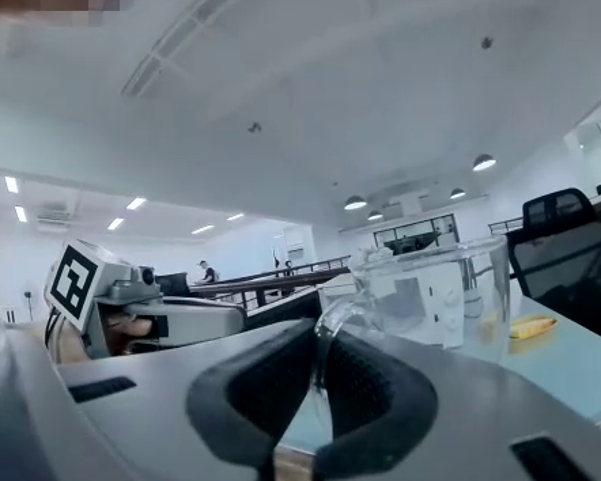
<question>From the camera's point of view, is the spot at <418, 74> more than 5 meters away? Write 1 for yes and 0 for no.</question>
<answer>0</answer>
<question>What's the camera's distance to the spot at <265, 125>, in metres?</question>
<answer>3.06</answer>
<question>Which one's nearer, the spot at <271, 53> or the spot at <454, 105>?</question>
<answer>spot at <271, 53></answer>
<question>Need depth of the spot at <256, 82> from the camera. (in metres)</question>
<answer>2.24</answer>
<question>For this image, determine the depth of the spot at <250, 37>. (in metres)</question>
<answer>1.62</answer>
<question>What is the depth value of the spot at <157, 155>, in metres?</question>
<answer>2.25</answer>
